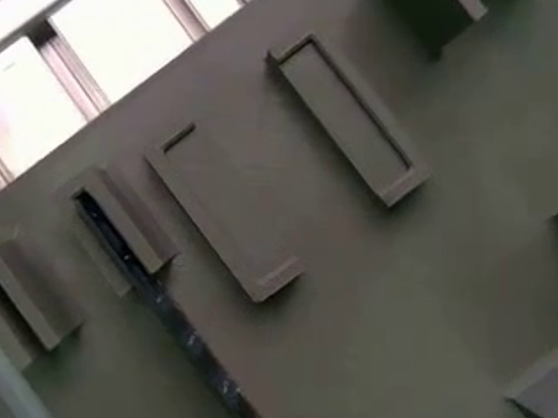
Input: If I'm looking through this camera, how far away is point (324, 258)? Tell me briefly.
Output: 22.0 centimeters.
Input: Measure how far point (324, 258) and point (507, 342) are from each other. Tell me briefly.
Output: 6.1 centimeters
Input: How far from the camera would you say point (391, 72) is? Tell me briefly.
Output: Depth: 22.2 centimeters.
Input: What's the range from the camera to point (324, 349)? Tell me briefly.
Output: Depth: 22.1 centimeters.
